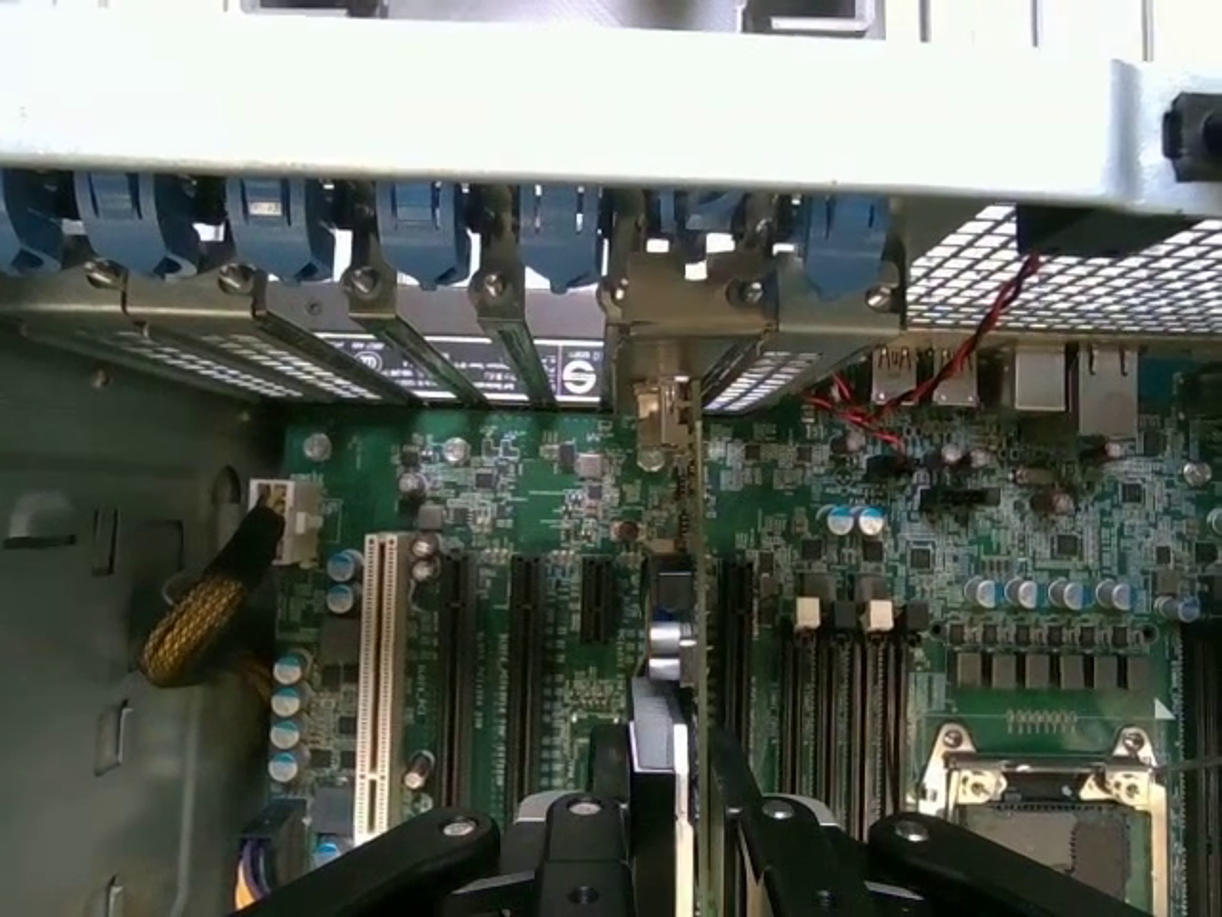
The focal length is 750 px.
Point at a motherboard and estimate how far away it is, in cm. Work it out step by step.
Position in the image: (951, 606)
Edge pixels: (281, 603), (1178, 661)
Apparent size = √((1178 - 281)² + (661 - 603)²) = 899 px
Real size ≈ 27.2 cm
Depth = focal length · real size / apparent size = 750 · 27.2 / 899 = 22.7 cm
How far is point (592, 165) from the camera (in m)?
0.08
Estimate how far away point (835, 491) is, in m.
0.23
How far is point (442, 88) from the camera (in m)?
0.08
